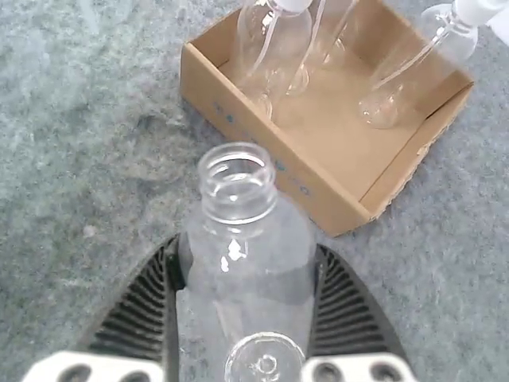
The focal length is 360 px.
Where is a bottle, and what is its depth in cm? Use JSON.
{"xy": [246, 246], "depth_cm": 11.5}
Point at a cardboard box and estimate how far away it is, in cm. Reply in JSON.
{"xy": [343, 169], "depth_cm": 27.4}
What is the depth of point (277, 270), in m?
0.115
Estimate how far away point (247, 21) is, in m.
0.190
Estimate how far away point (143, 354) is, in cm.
8.2
